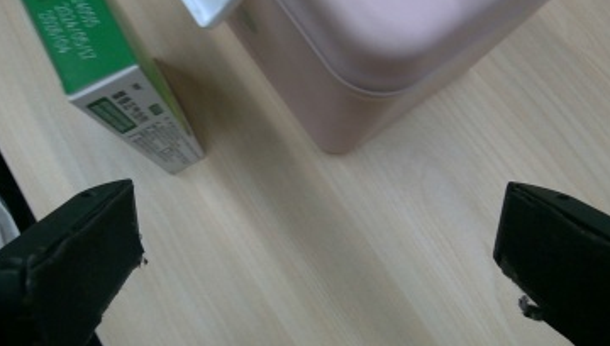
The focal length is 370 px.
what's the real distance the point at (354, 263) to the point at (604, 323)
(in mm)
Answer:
198 millimeters
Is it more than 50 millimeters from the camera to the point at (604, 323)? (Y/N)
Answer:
Y
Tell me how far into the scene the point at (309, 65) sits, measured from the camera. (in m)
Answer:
0.172 meters
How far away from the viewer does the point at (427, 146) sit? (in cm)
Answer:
28.0 centimeters
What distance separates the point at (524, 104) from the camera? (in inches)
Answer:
11.5 inches
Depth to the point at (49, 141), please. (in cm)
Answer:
26.2 centimeters
